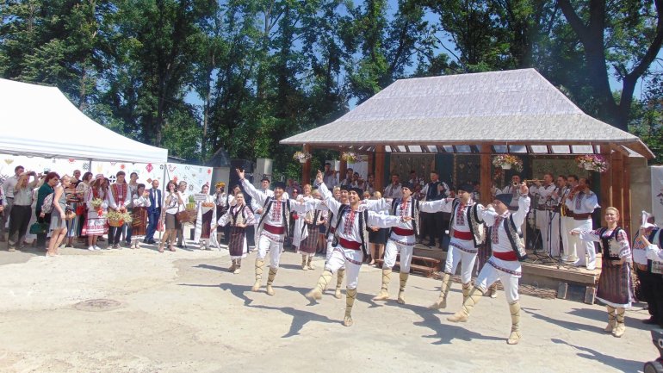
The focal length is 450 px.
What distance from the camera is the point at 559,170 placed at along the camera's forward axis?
14.6 m

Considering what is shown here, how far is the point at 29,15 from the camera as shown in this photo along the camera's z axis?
29.3m

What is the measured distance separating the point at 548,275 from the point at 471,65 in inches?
751

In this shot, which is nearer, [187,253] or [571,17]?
[187,253]

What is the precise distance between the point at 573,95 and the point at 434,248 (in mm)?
18372

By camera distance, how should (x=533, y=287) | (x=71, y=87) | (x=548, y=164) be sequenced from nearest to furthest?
1. (x=533, y=287)
2. (x=548, y=164)
3. (x=71, y=87)

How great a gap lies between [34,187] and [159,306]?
22.7 ft

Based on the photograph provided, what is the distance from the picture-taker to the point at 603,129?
10.1 meters

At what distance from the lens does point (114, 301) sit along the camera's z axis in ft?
22.8

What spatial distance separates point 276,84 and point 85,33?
12.6m

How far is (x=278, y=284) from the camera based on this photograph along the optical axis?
350 inches

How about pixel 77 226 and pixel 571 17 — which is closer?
pixel 77 226

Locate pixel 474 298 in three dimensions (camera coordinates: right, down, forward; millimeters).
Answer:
(2050, 1601, 6387)

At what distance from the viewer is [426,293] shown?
29.8 ft

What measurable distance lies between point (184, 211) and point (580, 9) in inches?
1115

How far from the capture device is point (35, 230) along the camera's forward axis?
35.5 feet

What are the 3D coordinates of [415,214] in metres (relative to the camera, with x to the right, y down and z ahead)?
(1.60, 0.53, 8.52)

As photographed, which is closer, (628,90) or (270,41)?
(628,90)

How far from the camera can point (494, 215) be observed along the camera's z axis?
6629mm

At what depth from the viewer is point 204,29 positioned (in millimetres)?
32938

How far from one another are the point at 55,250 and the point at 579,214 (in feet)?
39.2

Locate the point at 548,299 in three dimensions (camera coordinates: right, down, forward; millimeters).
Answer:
(4486, 2337, 9250)

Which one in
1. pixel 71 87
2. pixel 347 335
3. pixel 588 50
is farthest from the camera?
pixel 71 87
